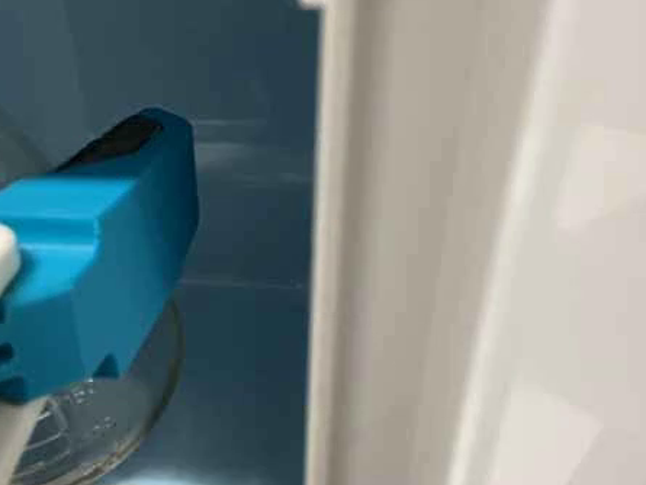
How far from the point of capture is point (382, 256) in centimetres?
6.9

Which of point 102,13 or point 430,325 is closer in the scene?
point 430,325

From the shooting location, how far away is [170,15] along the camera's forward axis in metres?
0.25

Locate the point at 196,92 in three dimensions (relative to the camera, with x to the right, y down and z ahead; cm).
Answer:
(-5.4, -6.4, 26.9)

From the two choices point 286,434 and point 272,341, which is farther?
point 272,341

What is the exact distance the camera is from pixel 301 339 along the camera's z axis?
27.1cm

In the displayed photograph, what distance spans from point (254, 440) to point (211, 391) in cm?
3.1

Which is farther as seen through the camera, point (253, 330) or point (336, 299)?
point (253, 330)

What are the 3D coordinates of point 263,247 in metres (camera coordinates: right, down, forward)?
(-0.029, 0.002, 0.301)

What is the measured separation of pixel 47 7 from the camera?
25.1 cm

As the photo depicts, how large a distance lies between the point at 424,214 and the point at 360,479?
4.0 cm

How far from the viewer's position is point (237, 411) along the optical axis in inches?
9.12

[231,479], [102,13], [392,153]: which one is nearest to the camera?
[392,153]

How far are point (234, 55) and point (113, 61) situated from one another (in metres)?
0.05

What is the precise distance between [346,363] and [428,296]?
1.4 centimetres

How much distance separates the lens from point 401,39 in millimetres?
60

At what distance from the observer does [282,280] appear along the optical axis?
1.006ft

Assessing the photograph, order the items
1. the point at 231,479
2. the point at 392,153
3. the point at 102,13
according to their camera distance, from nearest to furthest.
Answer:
the point at 392,153 < the point at 231,479 < the point at 102,13

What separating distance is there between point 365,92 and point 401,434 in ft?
0.14

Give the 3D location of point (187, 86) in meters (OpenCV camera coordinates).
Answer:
(-0.057, -0.066, 0.268)

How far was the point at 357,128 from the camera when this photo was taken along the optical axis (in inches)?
2.53

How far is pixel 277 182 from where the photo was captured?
11.34 inches

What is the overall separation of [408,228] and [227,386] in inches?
7.53
